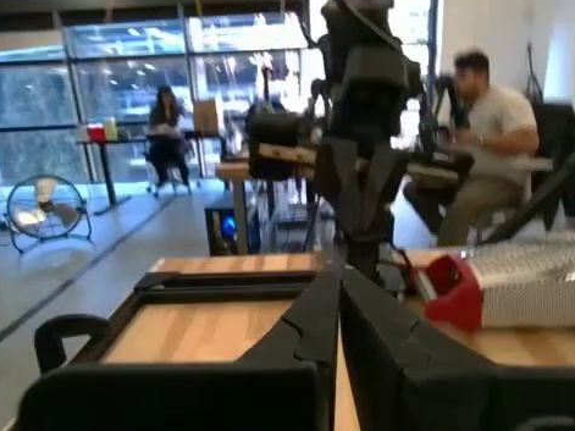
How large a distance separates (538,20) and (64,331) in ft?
14.027

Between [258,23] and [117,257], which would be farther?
[258,23]

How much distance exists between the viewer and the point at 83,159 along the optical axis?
4589mm

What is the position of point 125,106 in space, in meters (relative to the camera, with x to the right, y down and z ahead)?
(-1.804, -1.211, 4.482)

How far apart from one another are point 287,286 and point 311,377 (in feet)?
2.046

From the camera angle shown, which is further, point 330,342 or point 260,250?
point 260,250

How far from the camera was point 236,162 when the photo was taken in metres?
1.889

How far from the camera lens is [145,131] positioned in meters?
3.843

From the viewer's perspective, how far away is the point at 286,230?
295.2 centimetres

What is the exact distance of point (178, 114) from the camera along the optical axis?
3.995 metres

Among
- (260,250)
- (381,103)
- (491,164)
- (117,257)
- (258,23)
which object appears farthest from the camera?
(258,23)

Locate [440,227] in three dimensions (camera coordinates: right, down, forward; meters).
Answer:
(0.861, 0.069, 2.191)

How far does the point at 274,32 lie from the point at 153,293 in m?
4.113

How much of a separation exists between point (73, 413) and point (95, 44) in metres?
5.118

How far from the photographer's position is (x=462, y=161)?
1.068ft

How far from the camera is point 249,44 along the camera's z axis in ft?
13.989

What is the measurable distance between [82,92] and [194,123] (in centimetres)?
178.4

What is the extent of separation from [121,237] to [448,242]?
2.691 metres

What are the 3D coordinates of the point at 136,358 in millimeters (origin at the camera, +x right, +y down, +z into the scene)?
(-195, 185, 515)

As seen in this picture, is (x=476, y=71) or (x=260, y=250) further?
(x=260, y=250)

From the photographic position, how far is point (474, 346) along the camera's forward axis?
0.481 m

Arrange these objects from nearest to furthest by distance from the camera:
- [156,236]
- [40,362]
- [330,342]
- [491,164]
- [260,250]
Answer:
[330,342] < [40,362] < [491,164] < [260,250] < [156,236]

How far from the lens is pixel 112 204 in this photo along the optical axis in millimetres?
4535
